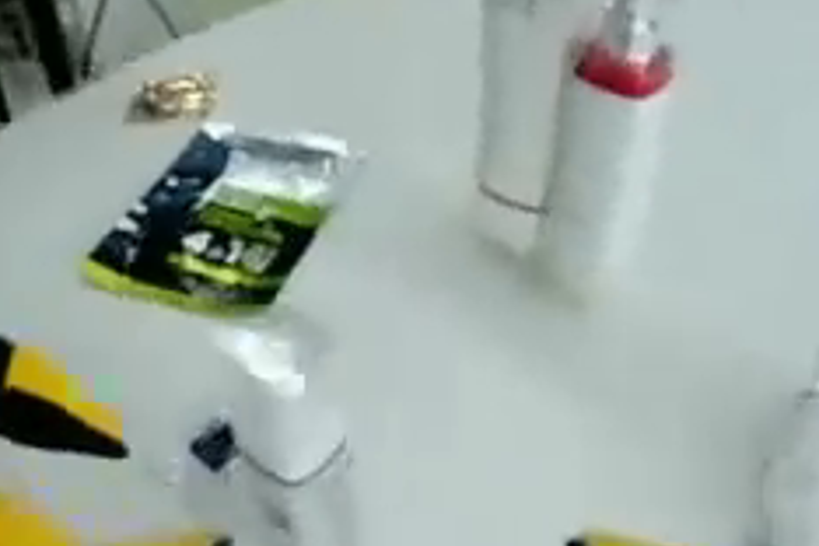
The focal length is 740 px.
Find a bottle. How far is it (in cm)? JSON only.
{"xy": [614, 103], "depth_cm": 29.0}
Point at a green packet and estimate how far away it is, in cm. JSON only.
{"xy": [218, 232], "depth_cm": 40.1}
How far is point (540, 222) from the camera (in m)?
0.357
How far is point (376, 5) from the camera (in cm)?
64.7
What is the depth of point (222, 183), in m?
0.435
